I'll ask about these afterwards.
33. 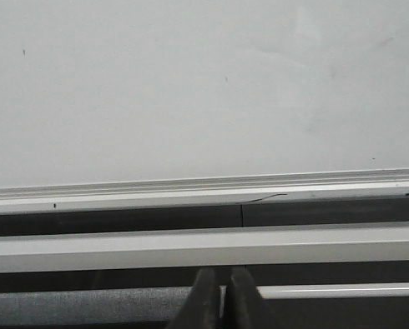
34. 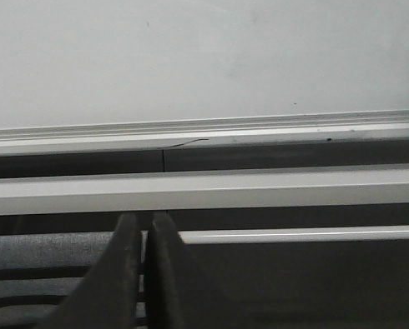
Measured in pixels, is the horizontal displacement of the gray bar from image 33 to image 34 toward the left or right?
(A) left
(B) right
(A) left
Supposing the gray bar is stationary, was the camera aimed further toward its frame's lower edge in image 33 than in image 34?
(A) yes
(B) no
(B) no
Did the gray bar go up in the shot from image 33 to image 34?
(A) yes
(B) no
(A) yes
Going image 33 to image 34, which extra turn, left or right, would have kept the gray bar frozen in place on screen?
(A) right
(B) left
(B) left
